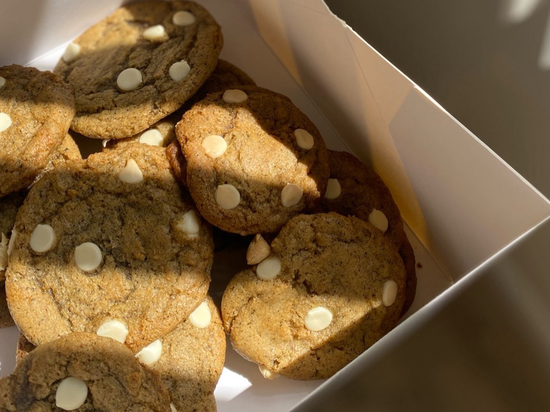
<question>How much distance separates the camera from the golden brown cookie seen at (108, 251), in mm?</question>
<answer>376 millimeters</answer>
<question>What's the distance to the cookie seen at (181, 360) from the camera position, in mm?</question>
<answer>375 millimeters</answer>
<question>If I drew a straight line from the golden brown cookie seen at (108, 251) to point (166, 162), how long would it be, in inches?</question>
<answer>1.7 inches</answer>
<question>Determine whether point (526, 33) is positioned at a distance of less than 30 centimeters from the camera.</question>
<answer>no</answer>
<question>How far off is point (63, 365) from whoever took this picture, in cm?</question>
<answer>34.4 centimeters</answer>
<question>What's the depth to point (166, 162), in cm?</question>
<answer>40.1 centimeters</answer>
